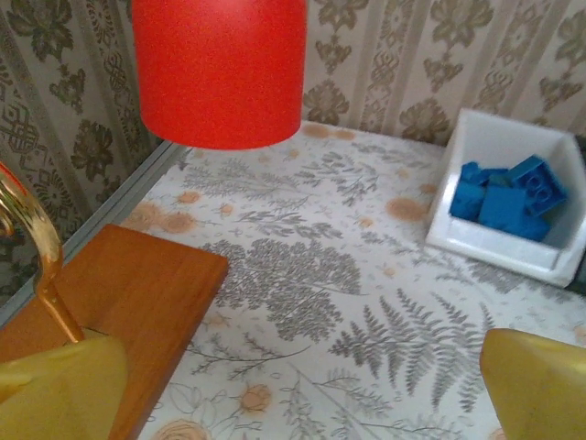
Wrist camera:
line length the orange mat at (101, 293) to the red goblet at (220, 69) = 20.7 cm
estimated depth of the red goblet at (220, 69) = 14.9 cm
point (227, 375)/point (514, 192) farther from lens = Point (514, 192)
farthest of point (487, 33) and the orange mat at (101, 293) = Point (487, 33)
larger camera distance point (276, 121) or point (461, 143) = Point (461, 143)
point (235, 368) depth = 25.6 cm
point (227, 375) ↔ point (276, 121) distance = 18.0 cm
